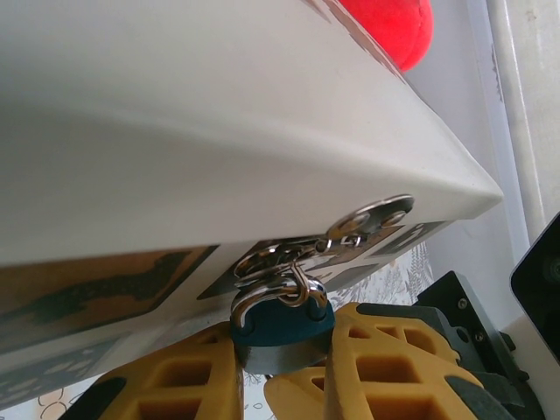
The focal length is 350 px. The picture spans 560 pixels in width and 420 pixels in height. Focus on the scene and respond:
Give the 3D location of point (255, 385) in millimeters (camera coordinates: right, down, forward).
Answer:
(-14, 118, 230)

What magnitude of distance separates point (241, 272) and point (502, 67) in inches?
25.09

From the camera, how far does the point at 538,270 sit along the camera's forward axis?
5.17 inches

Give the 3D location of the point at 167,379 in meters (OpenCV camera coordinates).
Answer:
(-0.023, 0.036, 0.072)

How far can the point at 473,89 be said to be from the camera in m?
0.565

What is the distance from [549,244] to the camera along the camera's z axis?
5.03 inches

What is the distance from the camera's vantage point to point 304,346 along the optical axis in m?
0.080

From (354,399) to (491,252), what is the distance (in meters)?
0.640

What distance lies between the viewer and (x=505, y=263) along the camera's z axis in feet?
1.894

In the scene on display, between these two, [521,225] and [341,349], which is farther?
[521,225]

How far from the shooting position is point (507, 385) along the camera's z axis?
0.120 metres

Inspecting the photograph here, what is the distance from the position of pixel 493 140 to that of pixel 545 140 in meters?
0.067

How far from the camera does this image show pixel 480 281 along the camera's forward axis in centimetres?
60.5

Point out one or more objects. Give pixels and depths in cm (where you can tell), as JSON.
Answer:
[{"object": "steel hasp", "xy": [367, 219]}, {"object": "padlock", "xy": [282, 325], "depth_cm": 7.8}, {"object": "box", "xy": [219, 131]}]

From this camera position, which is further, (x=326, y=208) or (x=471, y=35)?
(x=471, y=35)

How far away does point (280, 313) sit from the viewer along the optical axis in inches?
3.14

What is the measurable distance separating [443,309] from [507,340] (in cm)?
2.8

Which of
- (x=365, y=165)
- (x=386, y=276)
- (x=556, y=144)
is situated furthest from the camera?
(x=556, y=144)
